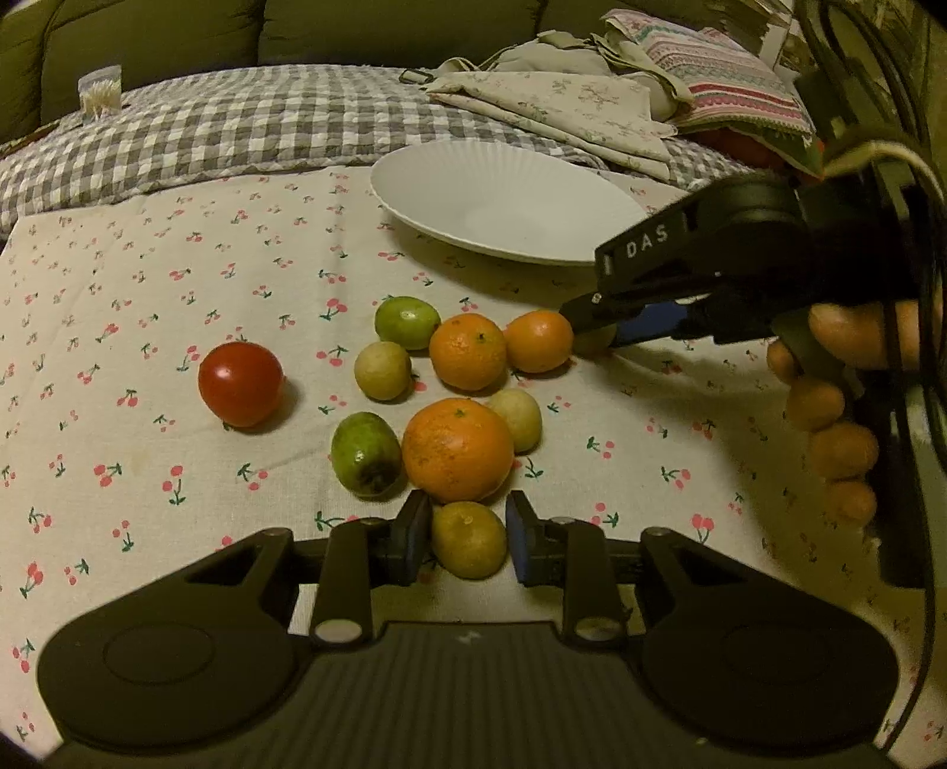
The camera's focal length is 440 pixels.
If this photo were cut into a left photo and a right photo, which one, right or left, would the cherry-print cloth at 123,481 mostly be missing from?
right

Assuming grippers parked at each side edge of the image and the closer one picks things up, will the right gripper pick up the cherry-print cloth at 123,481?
no

